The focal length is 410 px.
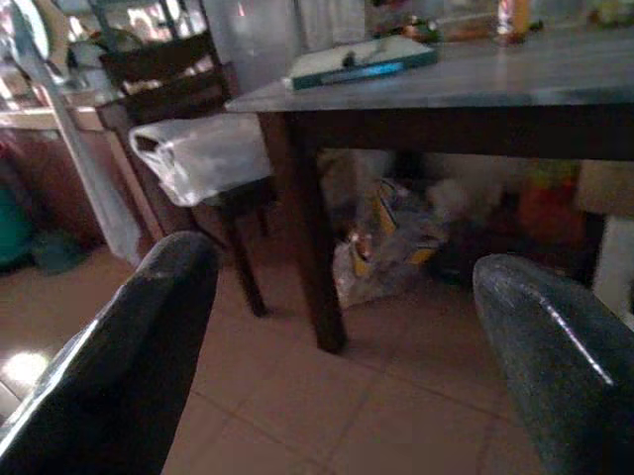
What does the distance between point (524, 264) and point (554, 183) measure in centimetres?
107.5

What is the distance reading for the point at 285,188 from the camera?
2.800 feet

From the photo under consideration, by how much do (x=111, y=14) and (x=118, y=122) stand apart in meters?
0.373

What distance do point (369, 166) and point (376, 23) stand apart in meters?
0.398

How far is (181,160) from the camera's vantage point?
1.094 m

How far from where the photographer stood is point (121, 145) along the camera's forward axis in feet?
4.327

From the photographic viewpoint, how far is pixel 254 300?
1.259 meters

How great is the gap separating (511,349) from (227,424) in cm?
103.8

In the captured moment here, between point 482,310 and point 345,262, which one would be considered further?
point 345,262

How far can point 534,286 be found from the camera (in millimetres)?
80

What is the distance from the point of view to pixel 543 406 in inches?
2.87

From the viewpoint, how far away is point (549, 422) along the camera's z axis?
0.235 feet

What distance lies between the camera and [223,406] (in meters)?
1.030

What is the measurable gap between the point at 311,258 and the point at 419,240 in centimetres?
37.5

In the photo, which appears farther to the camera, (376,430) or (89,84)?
(89,84)

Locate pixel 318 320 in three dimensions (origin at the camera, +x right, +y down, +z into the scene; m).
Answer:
(-0.006, 0.221, 1.050)

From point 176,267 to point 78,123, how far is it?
5.061ft

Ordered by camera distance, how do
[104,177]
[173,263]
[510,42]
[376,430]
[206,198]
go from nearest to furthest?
[173,263] < [510,42] < [376,430] < [206,198] < [104,177]

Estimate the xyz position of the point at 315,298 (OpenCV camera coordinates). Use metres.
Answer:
(-0.013, 0.157, 1.005)

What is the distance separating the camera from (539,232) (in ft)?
3.511

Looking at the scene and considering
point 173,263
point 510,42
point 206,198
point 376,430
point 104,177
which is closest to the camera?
point 173,263

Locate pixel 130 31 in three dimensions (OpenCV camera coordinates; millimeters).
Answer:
(-649, -696, 1372)

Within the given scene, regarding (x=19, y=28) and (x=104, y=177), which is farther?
(x=104, y=177)
